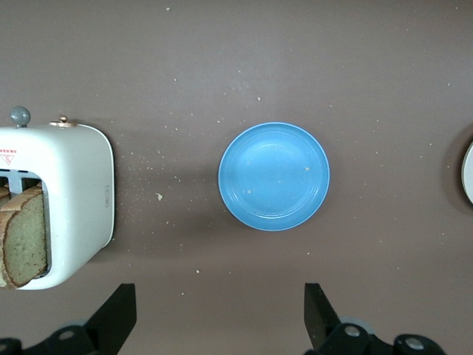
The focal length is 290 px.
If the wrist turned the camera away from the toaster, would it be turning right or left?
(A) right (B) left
A
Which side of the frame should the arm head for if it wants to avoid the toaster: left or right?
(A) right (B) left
A
